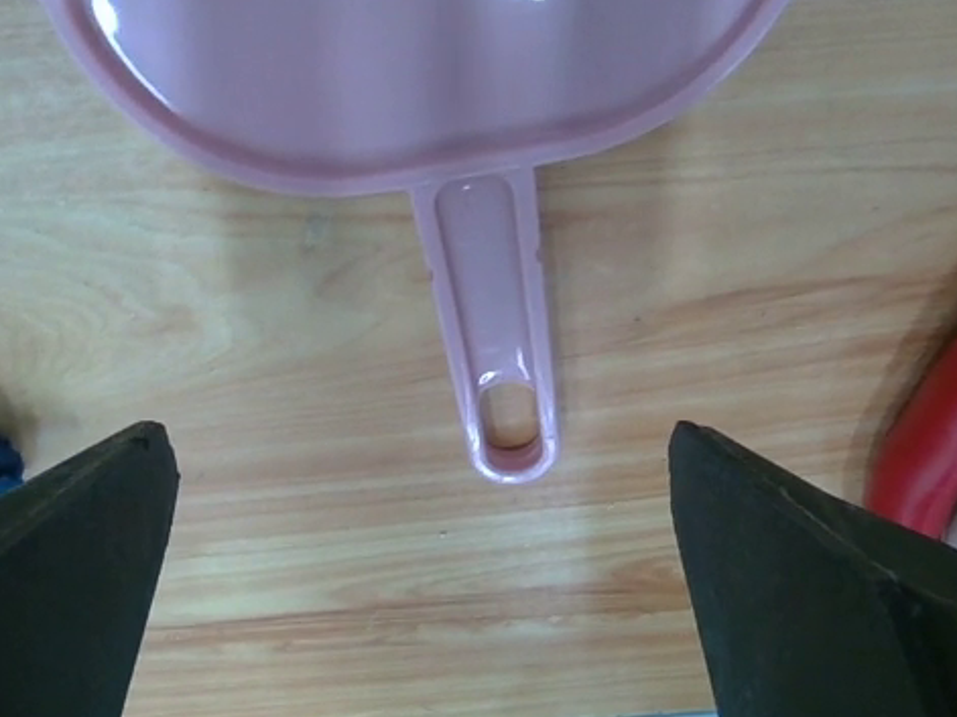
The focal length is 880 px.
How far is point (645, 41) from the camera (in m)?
0.147
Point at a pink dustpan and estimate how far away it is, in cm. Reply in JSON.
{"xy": [415, 23], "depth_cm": 14.4}
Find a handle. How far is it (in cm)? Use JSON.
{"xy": [476, 212], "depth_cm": 16.6}
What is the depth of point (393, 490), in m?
0.211
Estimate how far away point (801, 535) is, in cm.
9.4
